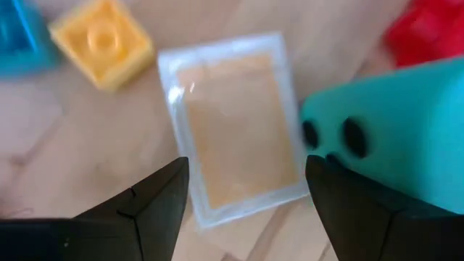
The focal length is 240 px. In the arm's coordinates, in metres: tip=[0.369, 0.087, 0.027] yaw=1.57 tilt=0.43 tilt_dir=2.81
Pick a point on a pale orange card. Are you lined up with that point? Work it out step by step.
Pale orange card: pixel (235, 130)
Where the gripper would land: (240, 163)
Offset right in the picture ≈ -0.003 m
Offset up in the picture ≈ 0.020 m
Picture right, in the arm's axes = (cos(yaw), sin(yaw)) = (cos(1.57), sin(1.57)) = (0.001, 1.000)
Picture up, in the arm's axes = (-sin(yaw), cos(yaw)) = (-1.000, 0.001)
Move = offset right × picture right + offset up × picture up = -0.003 × (0.001, 1.000) + 0.020 × (-1.000, 0.001) = (-0.020, -0.003) m
Goal = tip + move = (0.369, 0.087) + (-0.020, -0.003) = (0.349, 0.084) m
Length of the move = √((-0.020)² + (-0.003)²) = 0.02022 m
Lined up (within 0.02 m)? 0.02022 ≥ 0.02, so no
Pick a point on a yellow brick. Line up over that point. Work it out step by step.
Yellow brick: pixel (101, 40)
Where the gripper would land: (240, 163)
Offset right in the picture ≈ -0.071 m
Offset up in the picture ≈ 0.060 m
Picture right, in the arm's axes = (cos(yaw), sin(yaw)) = (cos(1.57), sin(1.57)) = (0.001, 1.000)
Picture up, in the arm's axes = (-sin(yaw), cos(yaw)) = (-1.000, 0.001)
Move = offset right × picture right + offset up × picture up = -0.071 × (0.001, 1.000) + 0.060 × (-1.000, 0.001) = (-0.060, -0.071) m
Goal = tip + move = (0.369, 0.087) + (-0.060, -0.071) = (0.309, 0.016) m
Length of the move = √((-0.060)² + (-0.071)²) = 0.093 m
Already lined up (within 0.02 m)? 0.093 ≥ 0.02, so no
